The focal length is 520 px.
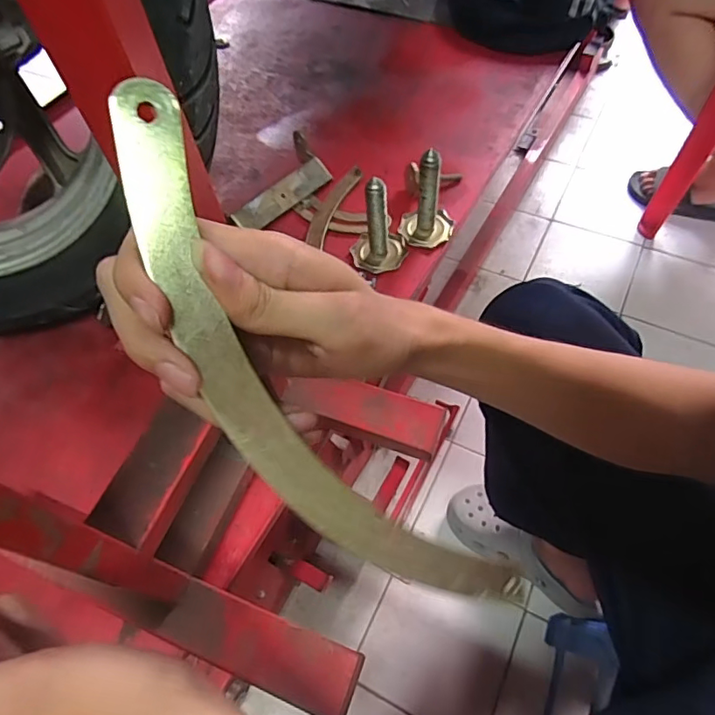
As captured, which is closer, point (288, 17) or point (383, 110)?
point (383, 110)

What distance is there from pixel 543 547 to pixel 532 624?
6.72 inches

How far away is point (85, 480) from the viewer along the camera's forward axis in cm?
43.5

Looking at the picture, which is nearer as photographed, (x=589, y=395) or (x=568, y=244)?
(x=589, y=395)

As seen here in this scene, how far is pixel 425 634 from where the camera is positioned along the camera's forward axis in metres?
0.787

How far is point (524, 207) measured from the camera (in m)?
1.249

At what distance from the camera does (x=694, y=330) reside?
3.395ft

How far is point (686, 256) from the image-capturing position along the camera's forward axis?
3.774ft

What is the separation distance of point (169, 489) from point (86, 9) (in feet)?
0.752

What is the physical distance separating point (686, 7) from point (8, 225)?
1040 mm

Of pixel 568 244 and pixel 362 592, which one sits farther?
pixel 568 244

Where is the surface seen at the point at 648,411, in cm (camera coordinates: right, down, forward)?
(17.2, 3.2, 30.9)

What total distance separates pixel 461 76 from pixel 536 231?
58.3cm

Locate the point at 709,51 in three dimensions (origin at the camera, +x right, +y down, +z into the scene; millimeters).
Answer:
(613, -534, 913)

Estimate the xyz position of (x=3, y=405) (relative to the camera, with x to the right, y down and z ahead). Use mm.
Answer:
(-324, 44, 480)

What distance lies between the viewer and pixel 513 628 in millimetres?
780

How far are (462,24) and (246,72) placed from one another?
1.045 feet

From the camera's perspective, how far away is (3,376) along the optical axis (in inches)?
19.49

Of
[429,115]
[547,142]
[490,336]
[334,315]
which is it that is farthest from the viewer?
[547,142]

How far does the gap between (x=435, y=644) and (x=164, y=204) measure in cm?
79.4

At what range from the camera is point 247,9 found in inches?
33.63

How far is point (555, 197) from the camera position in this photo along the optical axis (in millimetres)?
1275

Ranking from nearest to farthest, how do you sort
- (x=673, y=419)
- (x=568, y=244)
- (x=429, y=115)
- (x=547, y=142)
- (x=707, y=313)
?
(x=673, y=419) → (x=429, y=115) → (x=707, y=313) → (x=568, y=244) → (x=547, y=142)
